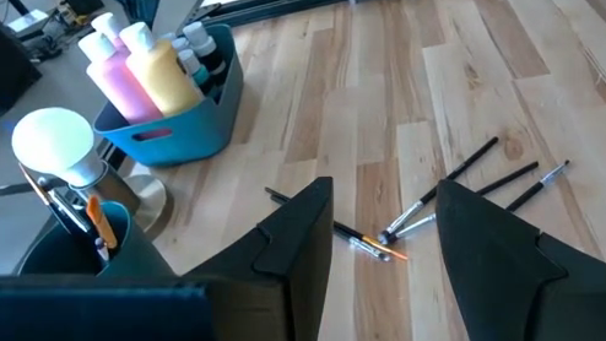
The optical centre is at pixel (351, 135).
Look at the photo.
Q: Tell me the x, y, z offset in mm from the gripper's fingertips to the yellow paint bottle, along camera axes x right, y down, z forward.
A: (-211, -91, 294)
